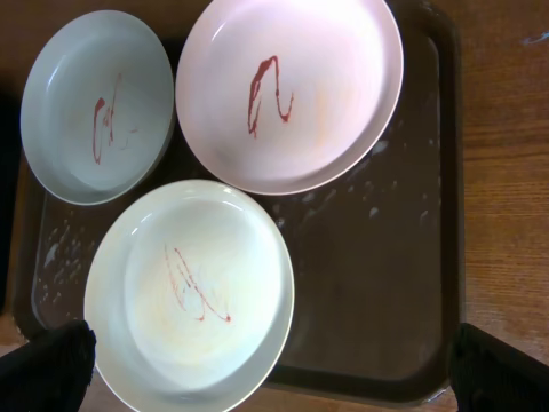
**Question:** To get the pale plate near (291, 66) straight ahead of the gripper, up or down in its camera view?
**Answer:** up

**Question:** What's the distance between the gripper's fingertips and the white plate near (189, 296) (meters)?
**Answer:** around 0.235 m

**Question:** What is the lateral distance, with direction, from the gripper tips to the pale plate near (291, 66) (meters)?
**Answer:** right: 0.017 m

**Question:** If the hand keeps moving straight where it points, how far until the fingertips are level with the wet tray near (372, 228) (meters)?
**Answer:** around 0.178 m

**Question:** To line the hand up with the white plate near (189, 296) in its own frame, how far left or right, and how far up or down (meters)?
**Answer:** left: 0.069 m and down: 0.132 m

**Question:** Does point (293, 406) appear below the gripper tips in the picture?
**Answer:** yes

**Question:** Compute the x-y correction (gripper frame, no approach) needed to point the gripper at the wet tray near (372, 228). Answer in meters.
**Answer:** right: 0.077 m and down: 0.062 m

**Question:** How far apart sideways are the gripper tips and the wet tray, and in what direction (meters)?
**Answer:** right: 0.077 m

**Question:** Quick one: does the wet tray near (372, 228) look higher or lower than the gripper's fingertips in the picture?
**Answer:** higher

